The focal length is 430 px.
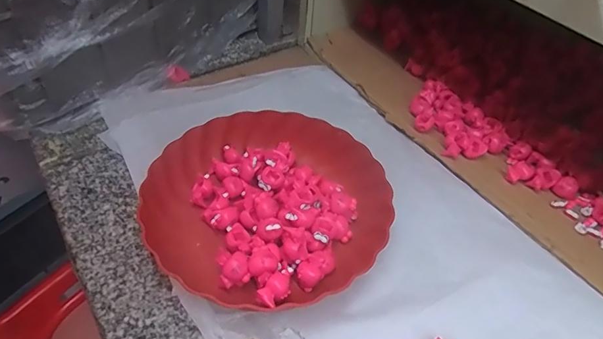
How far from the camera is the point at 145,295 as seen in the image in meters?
0.401

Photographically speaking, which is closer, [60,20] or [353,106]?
[60,20]

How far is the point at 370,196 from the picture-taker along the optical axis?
1.490 feet

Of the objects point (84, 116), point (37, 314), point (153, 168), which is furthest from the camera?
point (37, 314)

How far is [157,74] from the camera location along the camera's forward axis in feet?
1.938

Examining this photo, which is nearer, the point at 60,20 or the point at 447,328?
the point at 447,328

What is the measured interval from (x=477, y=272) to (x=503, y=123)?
0.227m

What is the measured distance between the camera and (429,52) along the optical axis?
0.641 metres

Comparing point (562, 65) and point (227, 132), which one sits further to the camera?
point (562, 65)

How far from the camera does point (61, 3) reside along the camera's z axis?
45.1 cm

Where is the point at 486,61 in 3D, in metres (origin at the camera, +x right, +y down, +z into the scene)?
(0.263, -0.154, 0.609)

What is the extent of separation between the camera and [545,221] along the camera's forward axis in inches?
18.56

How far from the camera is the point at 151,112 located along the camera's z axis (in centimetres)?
56.2

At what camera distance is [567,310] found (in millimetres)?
396

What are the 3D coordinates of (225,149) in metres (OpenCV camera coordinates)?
(-0.089, -0.023, 0.497)

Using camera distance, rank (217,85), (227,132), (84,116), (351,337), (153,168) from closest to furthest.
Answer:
(351,337)
(153,168)
(227,132)
(84,116)
(217,85)

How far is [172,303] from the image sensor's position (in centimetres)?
39.5

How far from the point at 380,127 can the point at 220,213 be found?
0.251m

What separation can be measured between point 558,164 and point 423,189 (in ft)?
0.571

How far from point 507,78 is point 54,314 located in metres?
0.790

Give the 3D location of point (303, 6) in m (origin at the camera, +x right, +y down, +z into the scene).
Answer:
(0.003, -0.243, 0.638)

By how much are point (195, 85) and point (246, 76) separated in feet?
0.240
